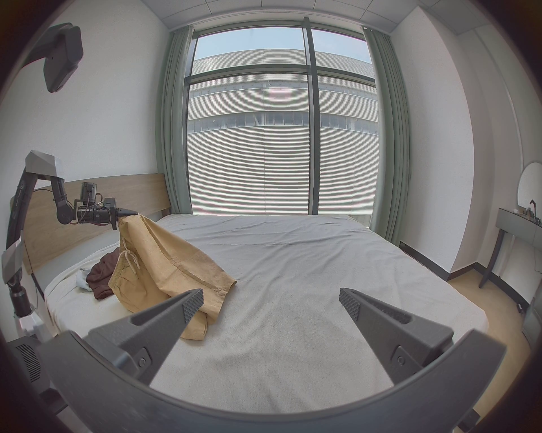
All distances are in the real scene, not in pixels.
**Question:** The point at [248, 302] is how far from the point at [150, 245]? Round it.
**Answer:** 0.4 metres

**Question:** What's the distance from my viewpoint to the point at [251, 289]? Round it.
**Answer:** 0.5 metres

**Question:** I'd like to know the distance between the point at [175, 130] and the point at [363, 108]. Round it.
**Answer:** 2.1 metres

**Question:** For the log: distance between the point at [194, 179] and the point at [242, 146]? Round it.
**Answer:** 0.7 metres

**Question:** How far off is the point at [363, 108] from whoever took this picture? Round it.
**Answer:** 1.2 metres

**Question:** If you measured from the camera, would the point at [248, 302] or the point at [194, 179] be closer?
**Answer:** the point at [248, 302]

